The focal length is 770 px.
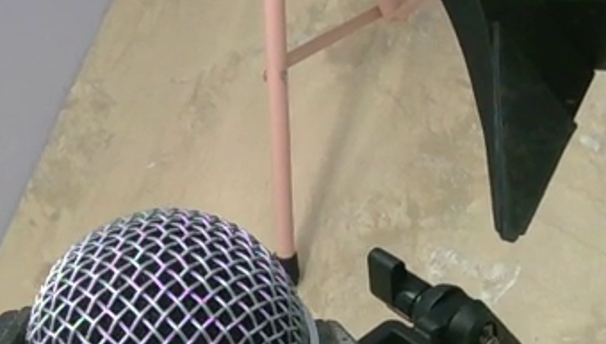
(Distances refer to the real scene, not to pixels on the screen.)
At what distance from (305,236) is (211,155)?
127 millimetres

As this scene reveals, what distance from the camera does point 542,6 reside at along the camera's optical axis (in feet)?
0.97

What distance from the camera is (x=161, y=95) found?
0.71m

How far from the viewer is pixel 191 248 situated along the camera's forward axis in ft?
0.41

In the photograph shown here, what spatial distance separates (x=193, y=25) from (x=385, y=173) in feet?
0.91

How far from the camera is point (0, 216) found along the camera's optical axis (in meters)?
0.70

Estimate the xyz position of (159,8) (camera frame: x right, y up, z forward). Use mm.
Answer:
(-148, 166, 778)

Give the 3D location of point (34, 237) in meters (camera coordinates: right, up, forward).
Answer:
(-0.249, -0.061, 0.687)

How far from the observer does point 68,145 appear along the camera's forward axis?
0.73 meters

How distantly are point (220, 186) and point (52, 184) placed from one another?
18.9 centimetres

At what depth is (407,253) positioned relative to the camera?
1.757 feet

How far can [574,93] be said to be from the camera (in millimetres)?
314

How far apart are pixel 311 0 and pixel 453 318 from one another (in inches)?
20.97

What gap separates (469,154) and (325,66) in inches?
6.09

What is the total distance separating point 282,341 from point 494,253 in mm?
411

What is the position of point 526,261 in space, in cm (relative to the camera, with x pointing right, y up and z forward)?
(13.9, -5.7, 50.3)

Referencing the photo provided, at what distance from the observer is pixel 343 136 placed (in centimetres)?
60.8

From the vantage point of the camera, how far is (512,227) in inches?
12.02
